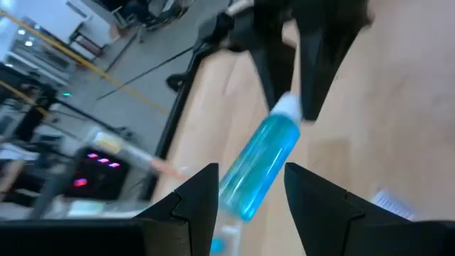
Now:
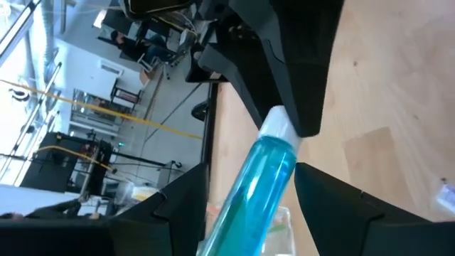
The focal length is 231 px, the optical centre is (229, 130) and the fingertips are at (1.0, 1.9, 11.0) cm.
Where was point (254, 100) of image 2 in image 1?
[272, 82]
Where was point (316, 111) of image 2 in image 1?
[318, 105]
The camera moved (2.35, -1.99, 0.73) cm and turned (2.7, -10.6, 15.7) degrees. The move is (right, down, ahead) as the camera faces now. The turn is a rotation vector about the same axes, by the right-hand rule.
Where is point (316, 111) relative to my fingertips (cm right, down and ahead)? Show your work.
Match in image 1: (318, 105)
Lens distortion: small
Without the rotation = (318, 105) rotated by (-2.7, 10.6, -15.7) degrees = (360, 83)
Disparity in x = 360 - 316 = 44 px
Pixels from centre = 360 - 229 = 131 px
Depth = (focal length · move right - pixels from centre · move ahead) / disparity = (231 · 2.35 - 131 · 0.73) / 44 = (542.85 - 95.63) / 44 = 447.22 / 44 = 10.2 cm
Right of the camera = (x - centre x) · depth / focal length = (316 - 229) · 10.2 / 231 = 3.8 cm
Down from the camera = (y - centre y) · depth / focal length = (111 - 130) · 10.2 / 231 = -0.8 cm
From the fingertips = (right, down, depth) - fingertips = (3.8, -0.8, 10.2) - (1.0, 1.9, 11.0) = (2.8, -2.7, -0.8) cm
Is that point where the fingertips would close? no
